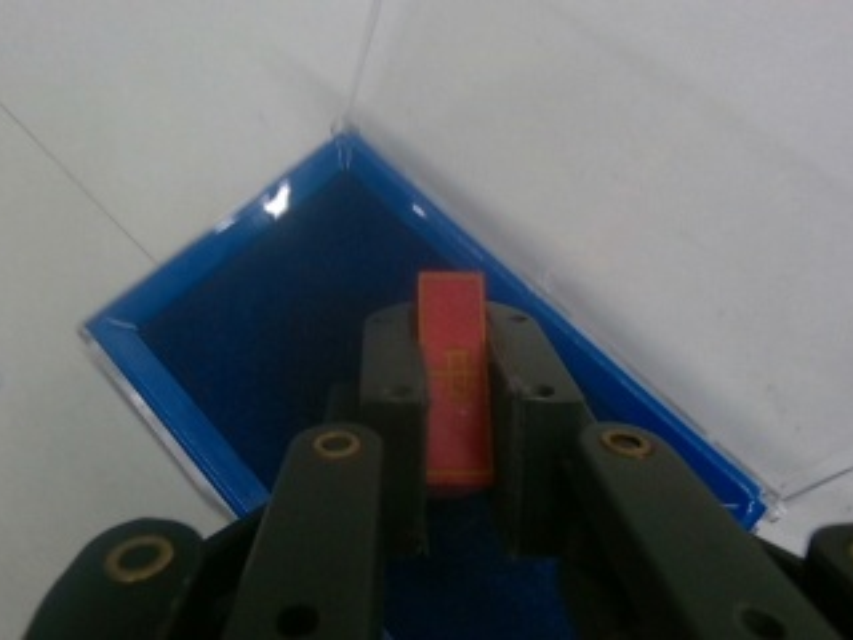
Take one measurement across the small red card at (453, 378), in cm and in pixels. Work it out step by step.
True size ≈ 3.4 cm
Endpoints: (450, 272), (458, 488)
Apparent size = √((458 − 450)² + (488 − 272)²) = 216 px
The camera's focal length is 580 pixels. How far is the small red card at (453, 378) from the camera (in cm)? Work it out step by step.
Depth = focal length × true size / apparent size = 580 × 3.4 / 216 = 9.1 cm
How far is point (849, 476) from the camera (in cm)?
13.8
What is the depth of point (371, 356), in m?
0.088
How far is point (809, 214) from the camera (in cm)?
16.6
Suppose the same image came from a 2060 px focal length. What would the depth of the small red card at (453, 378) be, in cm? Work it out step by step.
Depth = focal length × true size / apparent size = 2060 × 3.4 / 216 = 32.4 cm
